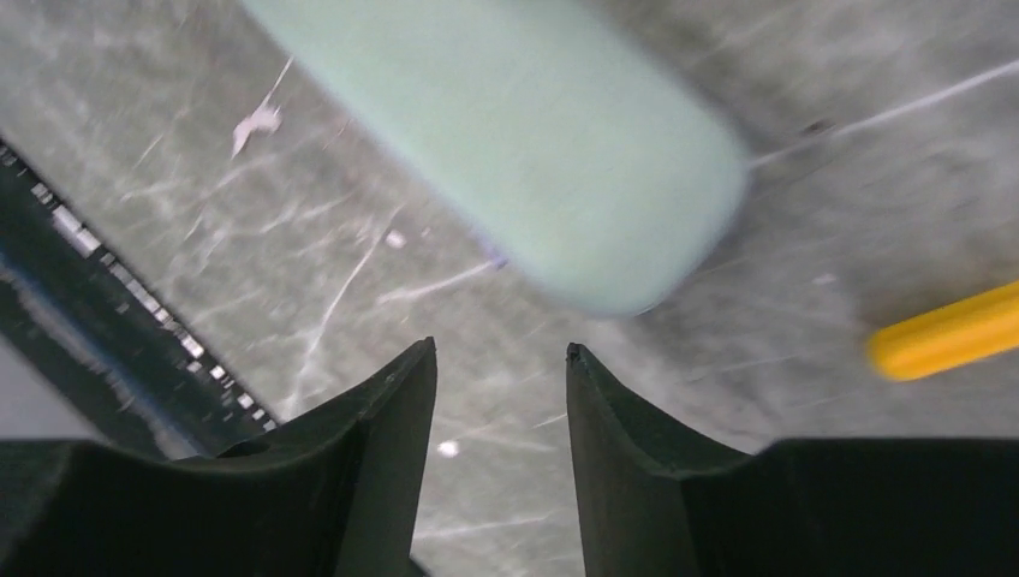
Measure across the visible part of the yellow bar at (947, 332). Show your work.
Actual size: about 2.0 cm
Edges: (939, 307), (958, 366)
Size in pixels = sqrt((958 - 939)^2 + (366 - 307)^2) = 62 px
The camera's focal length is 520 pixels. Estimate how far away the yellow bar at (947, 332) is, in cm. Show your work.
Depth = focal length * actual size / size in pixels = 520 * 2.0 / 62 = 16.8 cm
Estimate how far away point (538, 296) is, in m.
0.22
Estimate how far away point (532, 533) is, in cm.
26.1
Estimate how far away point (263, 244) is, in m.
0.25
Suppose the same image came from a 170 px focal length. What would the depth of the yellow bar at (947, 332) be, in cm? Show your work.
Depth = focal length * actual size / size in pixels = 170 * 2.0 / 62 = 5.5 cm
